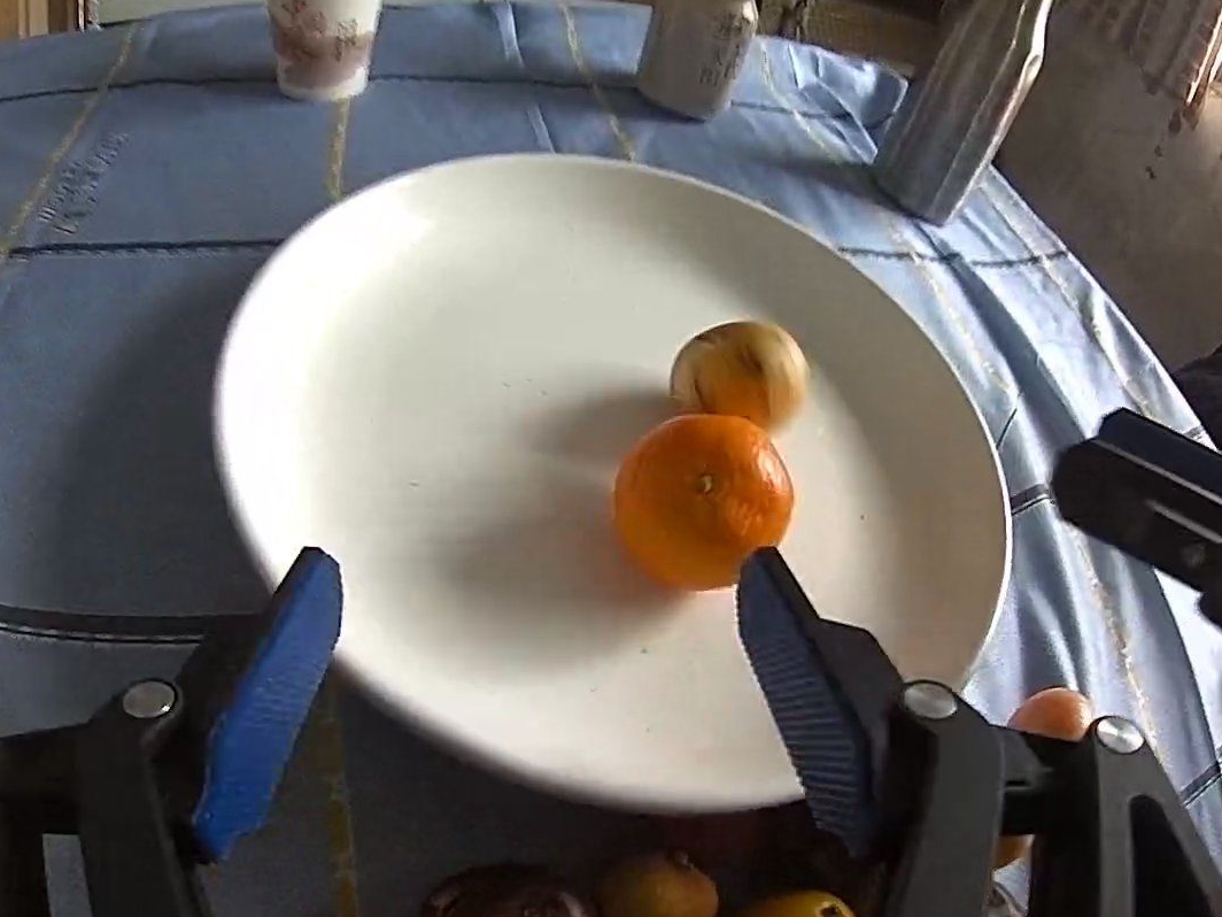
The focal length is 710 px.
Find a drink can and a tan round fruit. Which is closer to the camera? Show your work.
Drink can: at (701, 40), depth ≈ 38.3 cm
Tan round fruit: at (741, 376), depth ≈ 21.0 cm
Compare the depths: 21.0 < 38.3
Closer: tan round fruit
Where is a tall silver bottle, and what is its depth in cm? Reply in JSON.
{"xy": [980, 86], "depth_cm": 34.0}
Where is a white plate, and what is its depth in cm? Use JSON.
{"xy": [434, 362], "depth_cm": 23.8}
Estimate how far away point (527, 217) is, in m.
0.285
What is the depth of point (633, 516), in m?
0.183
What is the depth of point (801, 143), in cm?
43.9
